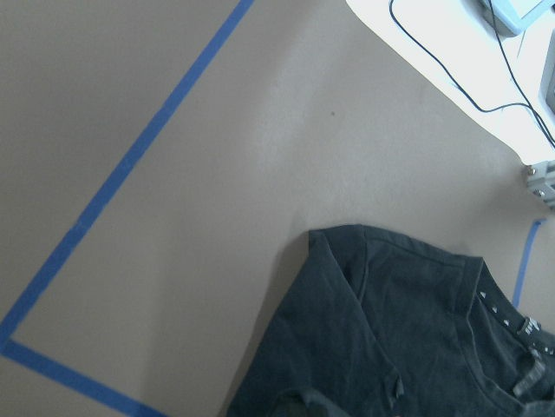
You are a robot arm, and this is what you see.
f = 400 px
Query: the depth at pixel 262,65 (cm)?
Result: 35.6 centimeters
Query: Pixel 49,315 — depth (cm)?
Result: 25.2 centimeters
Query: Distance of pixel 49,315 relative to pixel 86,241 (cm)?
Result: 5.1 centimeters
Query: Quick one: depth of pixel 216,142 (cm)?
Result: 32.3 centimeters
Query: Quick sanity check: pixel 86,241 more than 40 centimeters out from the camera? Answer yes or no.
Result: no
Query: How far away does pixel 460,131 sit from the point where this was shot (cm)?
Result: 44.8 centimeters
